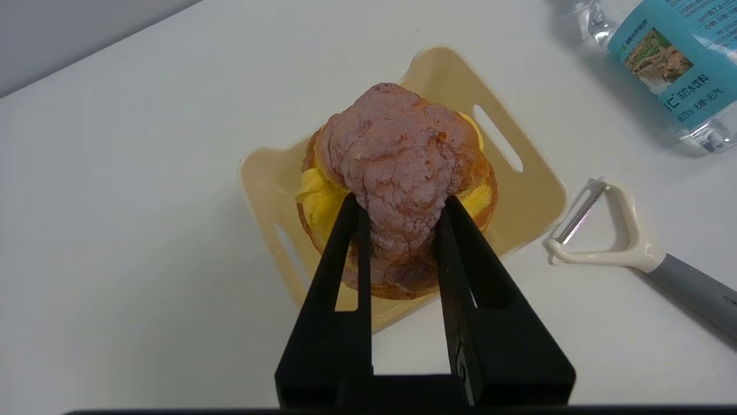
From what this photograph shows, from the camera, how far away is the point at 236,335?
28.0 centimetres

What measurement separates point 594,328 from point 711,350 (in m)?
0.07

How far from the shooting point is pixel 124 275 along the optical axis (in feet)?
1.01

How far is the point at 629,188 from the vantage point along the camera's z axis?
10.42 inches

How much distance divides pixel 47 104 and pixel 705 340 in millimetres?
590

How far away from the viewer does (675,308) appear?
9.42 inches

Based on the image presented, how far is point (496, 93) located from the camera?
0.30m

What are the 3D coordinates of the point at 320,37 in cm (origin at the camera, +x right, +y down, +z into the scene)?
(-4.4, -16.0, 34.4)

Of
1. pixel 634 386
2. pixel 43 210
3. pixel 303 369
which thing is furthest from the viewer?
pixel 43 210

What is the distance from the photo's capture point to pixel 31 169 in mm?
355

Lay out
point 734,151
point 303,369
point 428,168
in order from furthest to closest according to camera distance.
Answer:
1. point 734,151
2. point 428,168
3. point 303,369

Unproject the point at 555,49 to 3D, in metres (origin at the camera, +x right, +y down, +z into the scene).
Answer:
(0.154, -0.132, 0.303)

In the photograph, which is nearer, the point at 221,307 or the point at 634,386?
the point at 634,386

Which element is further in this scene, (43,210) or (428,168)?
(43,210)

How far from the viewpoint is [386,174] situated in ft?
0.34

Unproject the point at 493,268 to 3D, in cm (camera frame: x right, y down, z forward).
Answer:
(2.9, 1.3, 8.5)

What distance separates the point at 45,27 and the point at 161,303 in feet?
0.94

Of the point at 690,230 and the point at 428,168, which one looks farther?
the point at 690,230

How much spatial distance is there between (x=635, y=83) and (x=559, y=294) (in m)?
0.18

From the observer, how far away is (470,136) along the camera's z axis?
0.371 feet

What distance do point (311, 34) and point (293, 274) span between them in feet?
0.73

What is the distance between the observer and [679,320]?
9.33 inches
